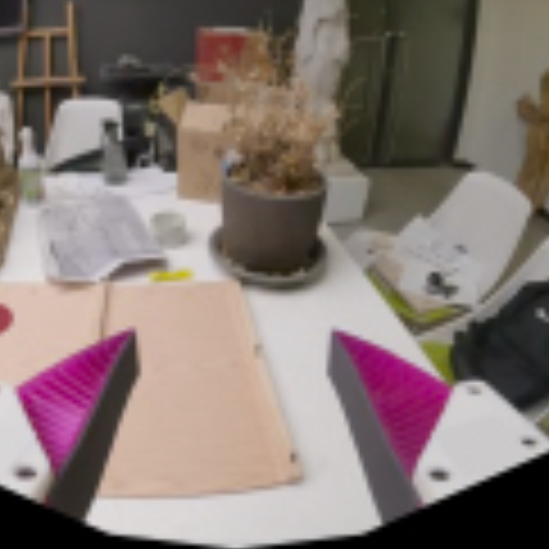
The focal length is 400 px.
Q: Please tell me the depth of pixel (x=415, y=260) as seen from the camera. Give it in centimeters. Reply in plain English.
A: Measured from the camera, pixel (x=415, y=260) is 148.1 cm away.
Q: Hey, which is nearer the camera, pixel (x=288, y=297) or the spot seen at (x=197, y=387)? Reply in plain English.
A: Comparing how far pixel (x=288, y=297) and the spot seen at (x=197, y=387) are from the camera, the nearer is the spot seen at (x=197, y=387).
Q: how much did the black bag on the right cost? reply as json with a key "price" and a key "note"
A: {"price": null, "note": "can't tell the price from a photo"}
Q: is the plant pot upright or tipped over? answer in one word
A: upright
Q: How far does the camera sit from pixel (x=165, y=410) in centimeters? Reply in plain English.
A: Pixel (x=165, y=410) appears at a camera distance of 56.4 cm.
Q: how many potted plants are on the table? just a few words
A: just one
